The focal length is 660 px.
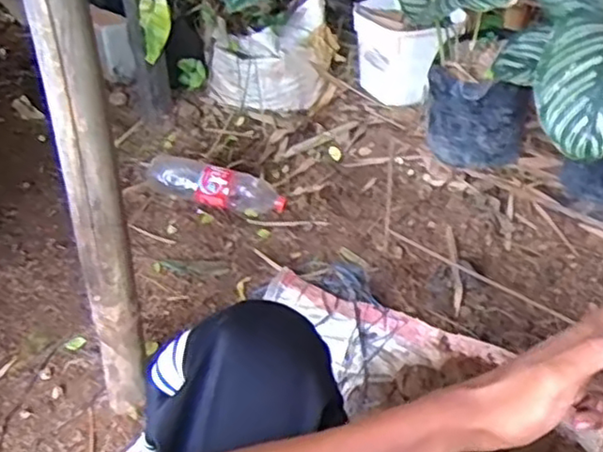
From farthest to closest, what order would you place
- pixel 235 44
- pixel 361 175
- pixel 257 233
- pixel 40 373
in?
pixel 235 44
pixel 361 175
pixel 257 233
pixel 40 373

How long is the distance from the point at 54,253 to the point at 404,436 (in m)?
1.148

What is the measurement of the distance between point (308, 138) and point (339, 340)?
27.74 inches

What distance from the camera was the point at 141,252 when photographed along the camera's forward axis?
1363 millimetres

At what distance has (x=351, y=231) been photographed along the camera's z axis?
4.659 feet

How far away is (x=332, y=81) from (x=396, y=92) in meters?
0.224

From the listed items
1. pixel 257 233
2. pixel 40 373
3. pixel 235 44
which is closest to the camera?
pixel 40 373

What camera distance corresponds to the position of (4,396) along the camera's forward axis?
1070 mm

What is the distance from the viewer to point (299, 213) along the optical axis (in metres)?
1.472

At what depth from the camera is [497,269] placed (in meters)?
1.331

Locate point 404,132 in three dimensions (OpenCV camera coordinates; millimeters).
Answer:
(267, -243, 1732)

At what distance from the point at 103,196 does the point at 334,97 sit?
1.225 metres

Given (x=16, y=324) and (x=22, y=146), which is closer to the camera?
(x=16, y=324)

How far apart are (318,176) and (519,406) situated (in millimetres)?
1234

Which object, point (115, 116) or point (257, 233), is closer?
point (257, 233)

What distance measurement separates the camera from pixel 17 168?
1571mm

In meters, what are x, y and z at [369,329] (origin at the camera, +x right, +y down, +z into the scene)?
(0.117, 0.178, 1.152)

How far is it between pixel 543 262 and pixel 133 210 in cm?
89.1

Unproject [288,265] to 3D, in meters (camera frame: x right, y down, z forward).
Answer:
(-0.026, 0.079, 1.338)

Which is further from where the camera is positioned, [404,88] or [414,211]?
[404,88]

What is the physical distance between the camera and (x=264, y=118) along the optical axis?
176.9 centimetres

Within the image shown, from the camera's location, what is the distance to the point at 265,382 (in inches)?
18.13

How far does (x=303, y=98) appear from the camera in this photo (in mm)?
1874
